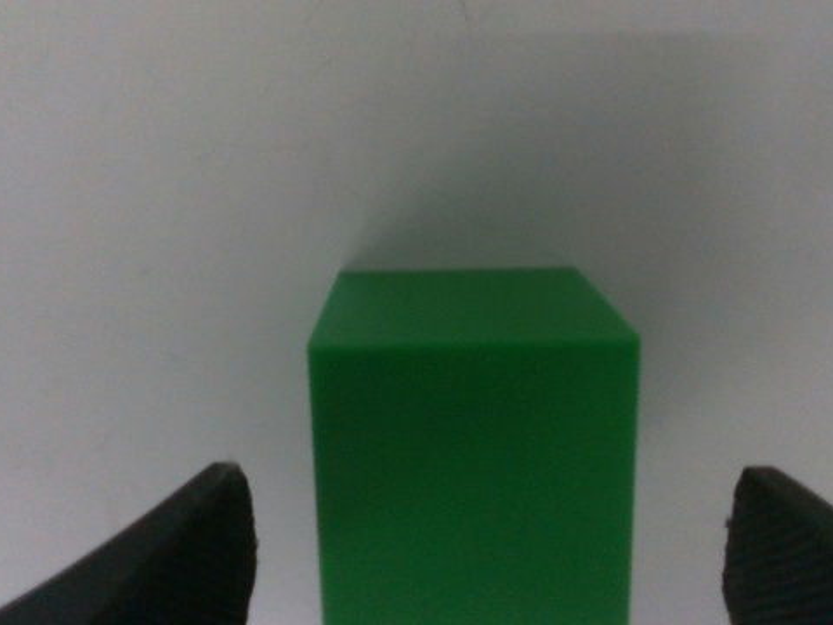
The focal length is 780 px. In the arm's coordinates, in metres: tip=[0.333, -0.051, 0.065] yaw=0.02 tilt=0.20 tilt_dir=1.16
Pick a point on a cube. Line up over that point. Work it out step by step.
Cube: at (472, 441)
Spot straight below the gripper: (488, 528)
Gap right in the image ~ -0.003 m
Gap up in the image ~ 0.015 m
Image right, in the arm's axes = (cos(yaw), sin(yaw)) = (cos(0.02), sin(0.02)) = (1.000, 0.020)
Image up, in the arm's axes = (-sin(yaw), cos(yaw)) = (-0.020, 1.000)
Move = gap right * image right + gap up * image up = -0.003 * (1.000, 0.020) + 0.015 * (-0.020, 1.000) = (-0.003, 0.015) m
New position = tip + move = (0.333, -0.051) + (-0.003, 0.015) = (0.330, -0.036) m
Distance to move = sqrt((-0.003)**2 + 0.015**2) = 0.015 m
Lined up before moving (within 0.02 m)? 0.015 < 0.02, so yes
